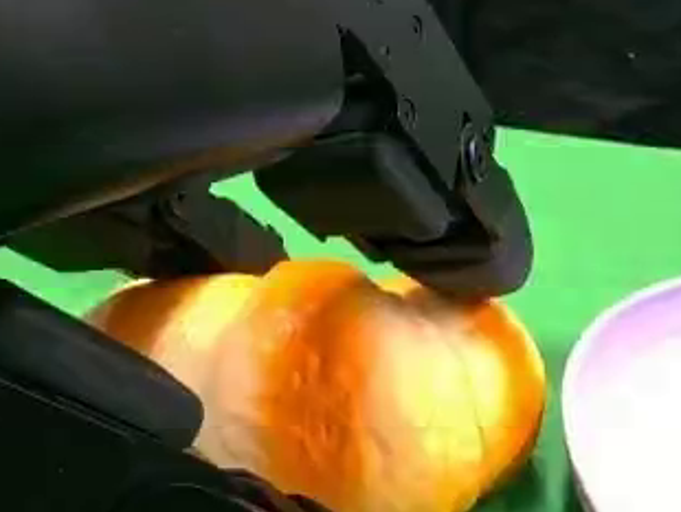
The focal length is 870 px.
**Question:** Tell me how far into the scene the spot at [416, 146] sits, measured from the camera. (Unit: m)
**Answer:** 0.123 m

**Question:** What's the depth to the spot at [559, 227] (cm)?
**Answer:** 33.9 cm

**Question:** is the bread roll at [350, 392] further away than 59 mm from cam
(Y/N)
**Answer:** Y

